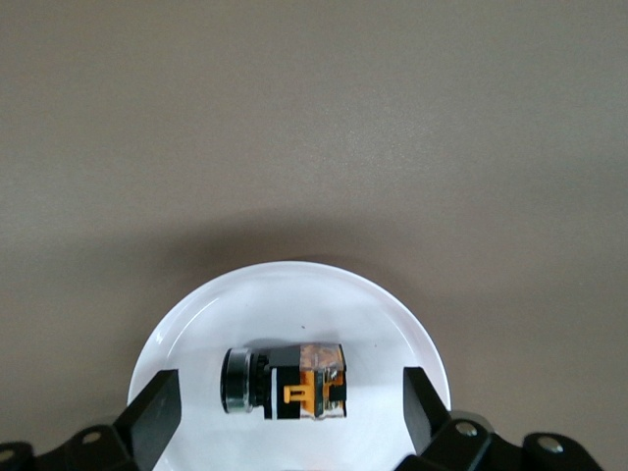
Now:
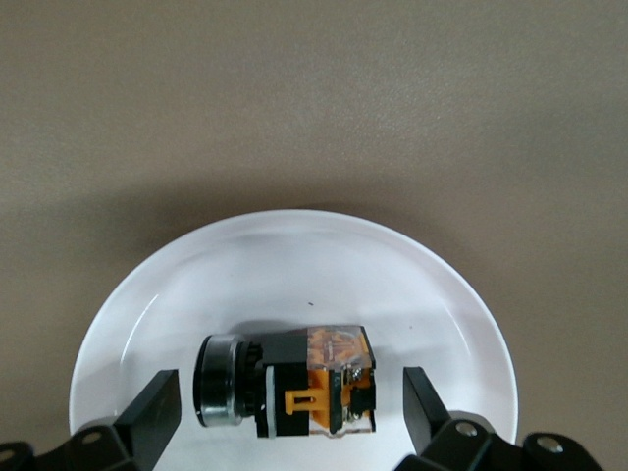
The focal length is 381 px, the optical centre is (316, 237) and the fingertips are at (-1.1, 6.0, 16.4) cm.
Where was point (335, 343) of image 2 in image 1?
[319, 355]
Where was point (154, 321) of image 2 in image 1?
[189, 338]
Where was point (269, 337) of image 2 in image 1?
[273, 350]
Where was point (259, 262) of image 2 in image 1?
[267, 296]
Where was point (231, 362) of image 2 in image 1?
[246, 367]
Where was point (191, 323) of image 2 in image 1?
[218, 339]
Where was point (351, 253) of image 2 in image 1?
[334, 292]
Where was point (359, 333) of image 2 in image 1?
[337, 348]
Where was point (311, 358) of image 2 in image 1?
[303, 364]
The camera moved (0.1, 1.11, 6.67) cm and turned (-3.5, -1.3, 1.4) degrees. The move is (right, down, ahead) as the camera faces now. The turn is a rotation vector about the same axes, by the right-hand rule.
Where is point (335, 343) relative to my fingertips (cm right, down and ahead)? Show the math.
Same point in image 1: (319, 355)
Lens distortion: small, but there's too little parallax to triangulate reliably
Depth: about 15.3 cm
Right of the camera = (x - centre x) * depth / focal length = (335 - 316) * 15.3 / 381 = 0.8 cm
Down from the camera = (y - centre y) * depth / focal length = (343 - 237) * 15.3 / 381 = 4.3 cm
From the fingertips = (right, down, depth) - fingertips = (0.8, 4.3, 15.3) - (-1.1, 6.0, 16.4) = (1.9, -1.7, -1.1) cm
Would closing now pinch that exact spot? maybe
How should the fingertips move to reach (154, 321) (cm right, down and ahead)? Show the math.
Same point in image 1: (189, 338)
Lens distortion: small
With the camera's turn undone = (189, 338) rotated by (3.5, 1.3, -1.4) degrees = (202, 316)
Shift in x = 202 - 154 = 48 px
Pixels from centre = 202 - 316 = -114 px
Depth = (focal length * move right - pixels from centre * move ahead) / shift = (381 * 0.1 - (-114) * 6.67) / 48 = (38.1 - (-760.38)) / 48 = 798.48 / 48 = 16.6 cm
Right of the camera = (x - centre x) * depth / focal length = (154 - 316) * 16.6 / 381 = -7.1 cm
Down from the camera = (y - centre y) * depth / focal length = (321 - 237) * 16.6 / 381 = 3.7 cm
From the fingertips = (right, down, depth) - fingertips = (-7.1, 3.7, 16.6) - (-1.1, 6.0, 16.4) = (-6.0, -2.3, 0.2) cm
Would closing now pinch that exact spot? no
